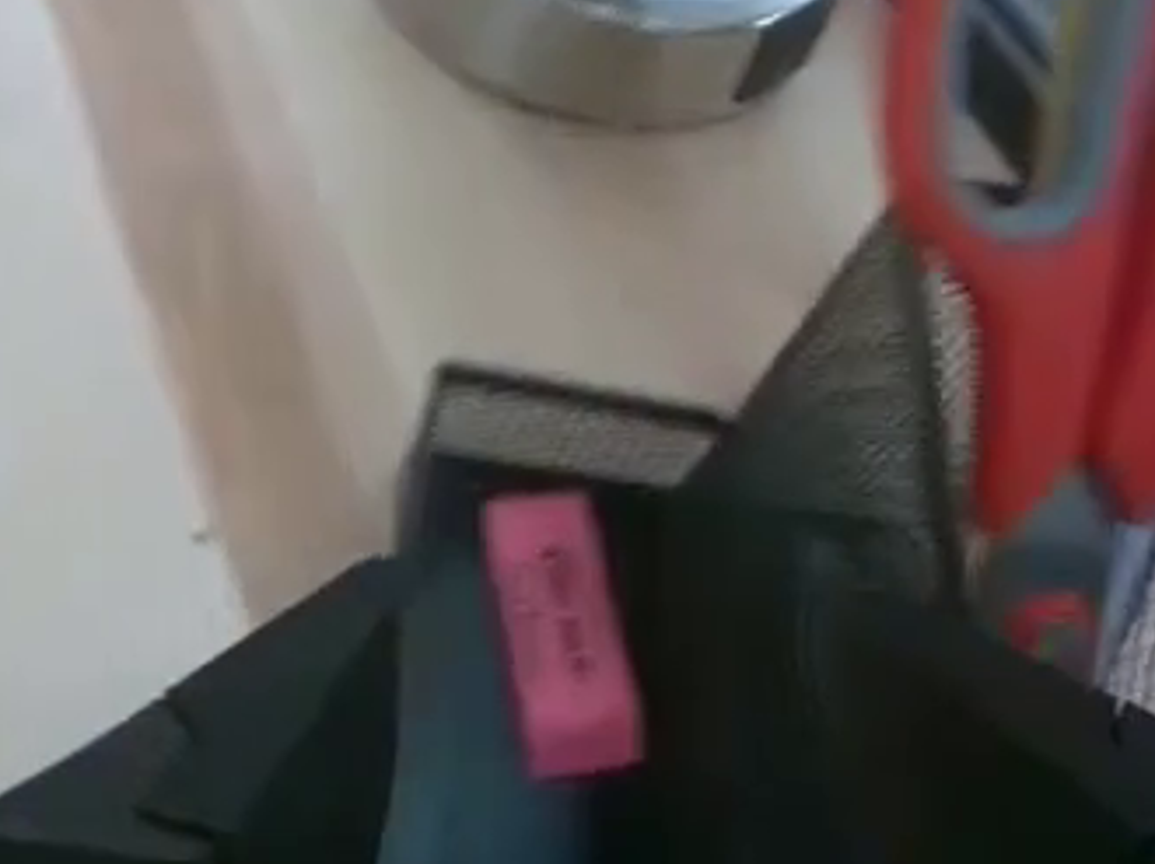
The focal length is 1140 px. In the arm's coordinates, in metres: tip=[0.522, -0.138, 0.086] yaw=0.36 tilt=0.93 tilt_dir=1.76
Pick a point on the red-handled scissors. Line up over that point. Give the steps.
Red-handled scissors: at (1142, 155)
Where the gripper would land: (444, 803)
Offset right in the image ≈ 0.064 m
Offset up in the image ≈ 0.054 m
Image right, in the arm's axes = (cos(yaw), sin(yaw)) = (cos(0.36), sin(0.36)) = (0.936, 0.352)
Image up, in the arm's axes = (-sin(yaw), cos(yaw)) = (-0.352, 0.936)
Move = offset right · image right + offset up · image up = 0.064 · (0.936, 0.352) + 0.054 · (-0.352, 0.936) = (0.041, 0.073) m
New position = tip + move = (0.522, -0.138) + (0.041, 0.073) = (0.563, -0.065) m
Distance to move = √(0.041² + 0.073²) = 0.084 m
Lined up before moving (within 0.02 m)? 0.084 ≥ 0.02, so no
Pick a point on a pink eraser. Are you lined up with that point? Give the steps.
Pink eraser: at (558, 638)
Where the gripper would land: (444, 803)
Offset right in the image ≈ 0.019 m
Offset up in the image ≈ 0.027 m
Image right, in the arm's axes = (cos(yaw), sin(yaw)) = (cos(0.36), sin(0.36)) = (0.936, 0.352)
Image up, in the arm's axes = (-sin(yaw), cos(yaw)) = (-0.352, 0.936)
Move = offset right · image right + offset up · image up = 0.019 · (0.936, 0.352) + 0.027 · (-0.352, 0.936) = (0.008, 0.032) m
New position = tip + move = (0.522, -0.138) + (0.008, 0.032) = (0.530, -0.106) m
Distance to move = √(0.008² + 0.032²) = 0.033 m
Lined up (within 0.02 m)? 0.033 ≥ 0.02, so no
